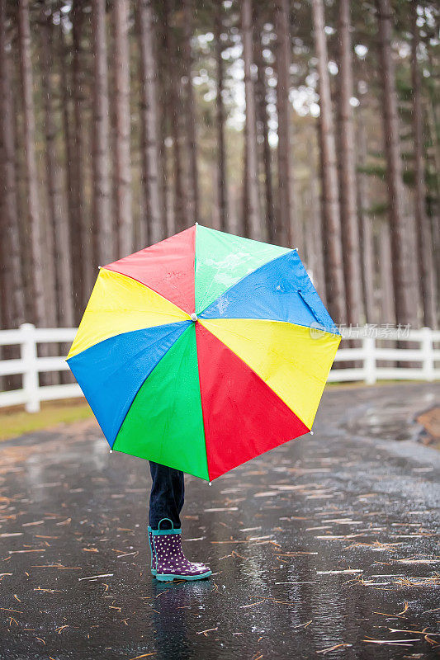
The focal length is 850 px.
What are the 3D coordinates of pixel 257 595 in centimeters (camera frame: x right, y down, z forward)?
(17, 125, 400)

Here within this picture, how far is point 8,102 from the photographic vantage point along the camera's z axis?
19891 mm

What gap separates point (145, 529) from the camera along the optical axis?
5.63 metres

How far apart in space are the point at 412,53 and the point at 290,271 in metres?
25.3

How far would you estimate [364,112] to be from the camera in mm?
48406

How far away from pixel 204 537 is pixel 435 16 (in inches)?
1004

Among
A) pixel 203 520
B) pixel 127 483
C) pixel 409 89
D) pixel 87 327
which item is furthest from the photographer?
pixel 409 89

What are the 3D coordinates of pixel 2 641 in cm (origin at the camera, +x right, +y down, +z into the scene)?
(-88, 127, 346)

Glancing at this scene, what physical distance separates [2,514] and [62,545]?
1.15 metres

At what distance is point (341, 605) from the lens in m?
3.77

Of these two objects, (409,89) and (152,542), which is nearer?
(152,542)

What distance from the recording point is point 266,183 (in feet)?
100

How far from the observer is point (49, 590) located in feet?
13.9

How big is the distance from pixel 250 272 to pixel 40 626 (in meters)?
1.86

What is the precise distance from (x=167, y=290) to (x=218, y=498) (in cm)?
301

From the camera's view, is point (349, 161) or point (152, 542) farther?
point (349, 161)

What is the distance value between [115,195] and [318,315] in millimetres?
14068

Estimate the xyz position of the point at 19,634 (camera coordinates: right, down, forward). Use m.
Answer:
(-0.84, 1.27, 3.56)

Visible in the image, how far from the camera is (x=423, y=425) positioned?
1124 cm

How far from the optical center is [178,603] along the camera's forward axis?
3.97 metres

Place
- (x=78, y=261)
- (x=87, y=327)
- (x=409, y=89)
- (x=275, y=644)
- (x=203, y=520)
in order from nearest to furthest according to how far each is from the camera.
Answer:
(x=275, y=644) < (x=87, y=327) < (x=203, y=520) < (x=78, y=261) < (x=409, y=89)

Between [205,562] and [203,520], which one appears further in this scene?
[203,520]

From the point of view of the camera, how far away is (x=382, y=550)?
4.77 m
